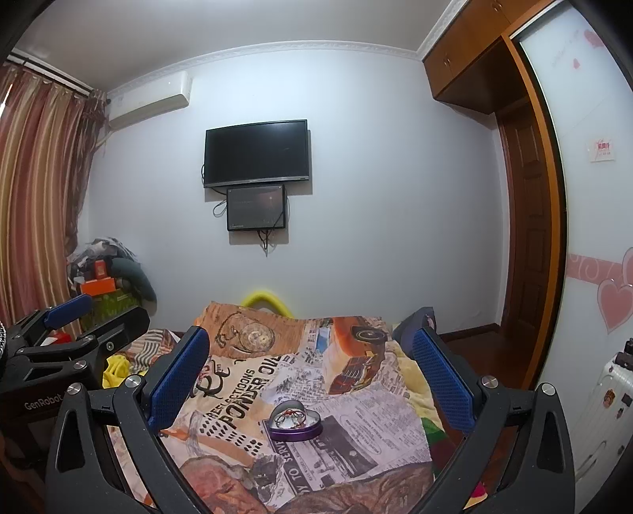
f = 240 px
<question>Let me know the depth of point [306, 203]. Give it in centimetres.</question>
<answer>160.5 cm.</answer>
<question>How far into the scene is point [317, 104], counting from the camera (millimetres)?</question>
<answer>1513 mm.</answer>
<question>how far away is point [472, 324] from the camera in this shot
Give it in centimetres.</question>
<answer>175.6 cm.</answer>
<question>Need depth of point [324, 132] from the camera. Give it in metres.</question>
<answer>1.543 m.</answer>
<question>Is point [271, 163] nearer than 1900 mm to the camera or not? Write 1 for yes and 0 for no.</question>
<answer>1</answer>
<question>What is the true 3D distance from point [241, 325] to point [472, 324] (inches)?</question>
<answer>76.4 in.</answer>
